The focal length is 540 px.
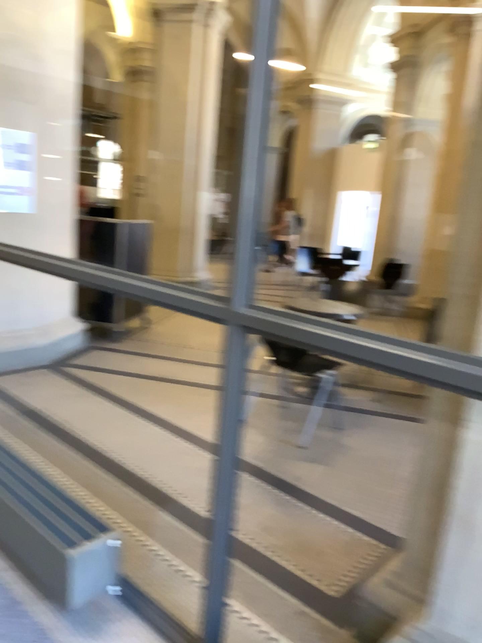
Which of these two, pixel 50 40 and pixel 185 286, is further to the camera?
pixel 50 40

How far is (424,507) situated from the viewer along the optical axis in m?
1.74

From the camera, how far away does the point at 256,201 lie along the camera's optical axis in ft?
4.47

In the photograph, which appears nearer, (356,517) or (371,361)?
(371,361)

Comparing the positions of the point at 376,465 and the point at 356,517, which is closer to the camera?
the point at 356,517

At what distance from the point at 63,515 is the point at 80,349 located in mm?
3131

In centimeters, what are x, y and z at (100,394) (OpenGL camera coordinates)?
(-103, -54, -394)

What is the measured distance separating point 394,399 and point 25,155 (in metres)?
3.42

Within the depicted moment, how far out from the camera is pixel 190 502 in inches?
103

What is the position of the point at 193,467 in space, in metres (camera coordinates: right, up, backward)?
(-0.27, -0.81, -2.98)

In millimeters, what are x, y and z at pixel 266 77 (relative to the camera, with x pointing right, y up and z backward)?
(59, 588, -1316)

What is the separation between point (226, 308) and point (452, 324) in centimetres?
75

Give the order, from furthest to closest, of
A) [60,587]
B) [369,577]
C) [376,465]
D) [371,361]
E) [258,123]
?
[376,465], [369,577], [60,587], [258,123], [371,361]

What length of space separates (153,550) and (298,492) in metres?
0.86

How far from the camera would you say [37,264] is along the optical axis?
210 centimetres

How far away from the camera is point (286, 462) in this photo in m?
3.14

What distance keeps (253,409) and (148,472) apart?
46.4 inches

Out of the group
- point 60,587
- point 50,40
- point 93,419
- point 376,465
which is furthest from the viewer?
point 50,40

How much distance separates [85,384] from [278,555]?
7.64ft

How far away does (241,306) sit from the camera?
1.41m

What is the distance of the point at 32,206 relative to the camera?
13.9 ft

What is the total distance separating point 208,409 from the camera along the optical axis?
12.5ft

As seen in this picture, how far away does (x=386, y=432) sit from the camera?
3631mm
